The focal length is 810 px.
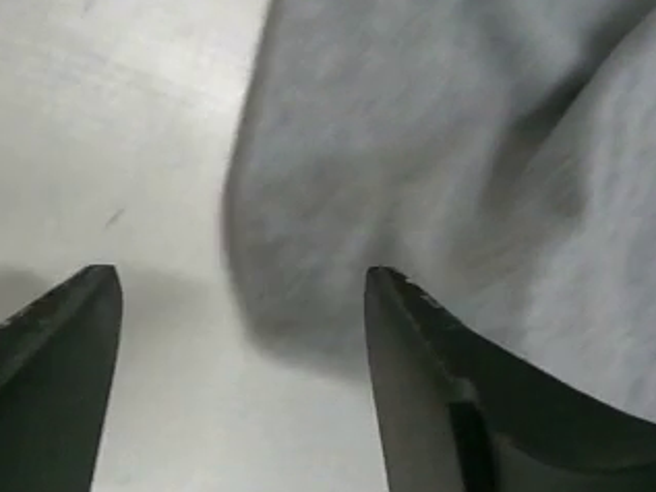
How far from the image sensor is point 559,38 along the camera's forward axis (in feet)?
0.742

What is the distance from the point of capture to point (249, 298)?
0.188m

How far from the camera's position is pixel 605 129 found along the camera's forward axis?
231mm

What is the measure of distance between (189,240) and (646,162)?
0.160 m

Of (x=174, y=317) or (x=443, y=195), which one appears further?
(x=443, y=195)

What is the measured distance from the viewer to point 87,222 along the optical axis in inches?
6.48

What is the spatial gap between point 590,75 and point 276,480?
142mm

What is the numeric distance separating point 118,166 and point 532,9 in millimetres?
121

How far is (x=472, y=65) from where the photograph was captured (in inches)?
8.59

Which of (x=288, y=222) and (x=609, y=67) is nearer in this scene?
(x=288, y=222)

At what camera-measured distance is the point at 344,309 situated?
204mm

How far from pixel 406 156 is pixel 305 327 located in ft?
0.169

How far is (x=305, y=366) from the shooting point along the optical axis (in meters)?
0.200

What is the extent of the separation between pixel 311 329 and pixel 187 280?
1.43 inches

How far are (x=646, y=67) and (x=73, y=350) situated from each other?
0.188m

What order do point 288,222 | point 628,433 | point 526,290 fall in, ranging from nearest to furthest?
1. point 628,433
2. point 288,222
3. point 526,290

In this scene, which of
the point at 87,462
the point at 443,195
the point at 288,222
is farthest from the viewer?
the point at 443,195

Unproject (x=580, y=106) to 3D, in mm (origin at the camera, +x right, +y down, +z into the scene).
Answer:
(70, -39, 229)

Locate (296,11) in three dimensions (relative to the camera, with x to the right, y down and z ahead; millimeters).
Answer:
(-7, -55, 187)

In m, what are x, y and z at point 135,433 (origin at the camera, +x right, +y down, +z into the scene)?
(-0.042, 0.041, 0.177)

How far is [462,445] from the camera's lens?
0.082 m

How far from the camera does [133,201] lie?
170 mm
